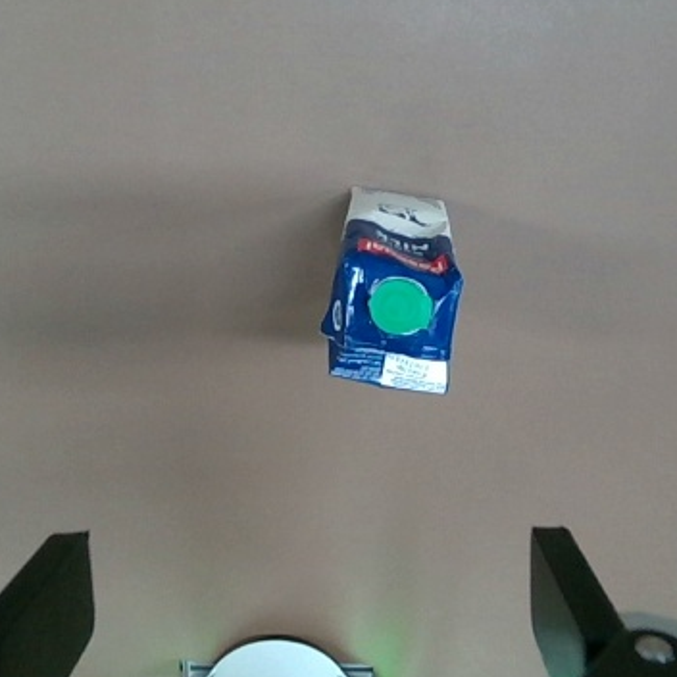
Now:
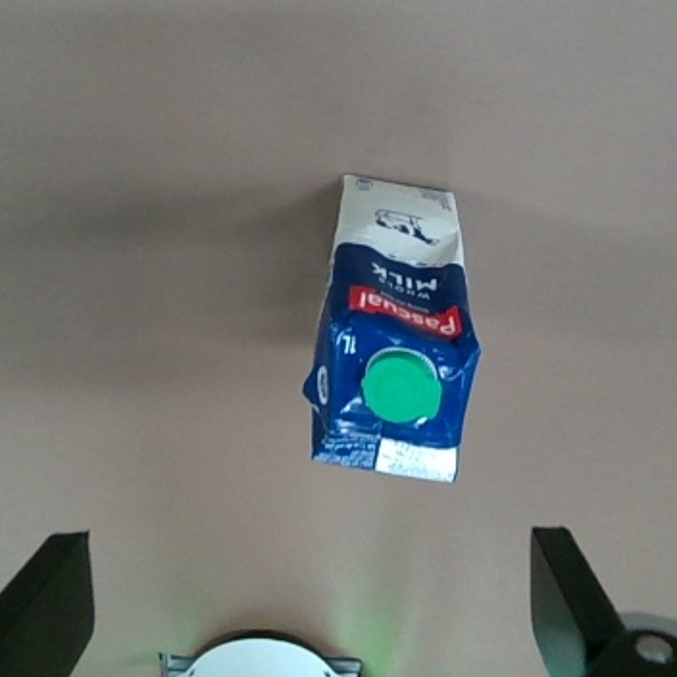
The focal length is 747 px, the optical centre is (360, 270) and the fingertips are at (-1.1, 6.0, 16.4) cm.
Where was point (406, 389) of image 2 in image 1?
[404, 306]
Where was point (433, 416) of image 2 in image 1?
[426, 327]
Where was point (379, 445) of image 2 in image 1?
[384, 361]
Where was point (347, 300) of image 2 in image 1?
[356, 246]
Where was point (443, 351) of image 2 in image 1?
[433, 280]
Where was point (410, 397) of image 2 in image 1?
[407, 312]
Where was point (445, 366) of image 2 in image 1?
[434, 290]
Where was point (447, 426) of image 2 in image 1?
[438, 341]
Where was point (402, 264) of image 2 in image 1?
[400, 235]
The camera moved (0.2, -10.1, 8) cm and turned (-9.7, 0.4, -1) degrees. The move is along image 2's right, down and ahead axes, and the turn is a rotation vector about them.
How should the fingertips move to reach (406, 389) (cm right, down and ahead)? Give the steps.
Same point in image 1: (404, 306)
Lens distortion: small
Corrected for the turn = (404, 306) rotated by (9.7, -0.4, 1) degrees = (399, 180)
Parallax in y = 180 - 389 = -209 px
Pixels from centre = 180 - 270 = -90 px
Depth = (focal length * move down - pixels from centre * move ahead) / parallax = (747 * (-10.1) - (-90) * 8) / (-209) = (-7544.7 - (-720)) / (-209) = -6824.7 / (-209) = 32.7 cm
Right of the camera = (x - centre x) * depth / focal length = (406 - 360) * 32.7 / 747 = 2.0 cm
Down from the camera = (y - centre y) * depth / focal length = (389 - 270) * 32.7 / 747 = 5.2 cm
Offset = (right, down, depth) - fingertips = (2.0, 5.2, 32.7) - (-1.1, 6.0, 16.4) = (3.1, -0.8, 16.3) cm
Between the fingers? no
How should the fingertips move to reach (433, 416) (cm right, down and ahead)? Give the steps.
Same point in image 1: (426, 327)
Lens distortion: small
Corrected for the turn = (426, 327) rotated by (9.7, -0.4, 1) degrees = (421, 201)
Parallax in y = 201 - 416 = -215 px
Pixels from centre = 201 - 270 = -69 px
Depth = (focal length * move down - pixels from centre * move ahead) / parallax = (747 * (-10.1) - (-69) * 8) / (-215) = (-7544.7 - (-552)) / (-215) = -6992.7 / (-215) = 32.5 cm
Right of the camera = (x - centre x) * depth / focal length = (433 - 360) * 32.5 / 747 = 3.2 cm
Down from the camera = (y - centre y) * depth / focal length = (416 - 270) * 32.5 / 747 = 6.4 cm
Offset = (right, down, depth) - fingertips = (3.2, 6.4, 32.5) - (-1.1, 6.0, 16.4) = (4.3, 0.4, 16.1) cm
Between the fingers? no
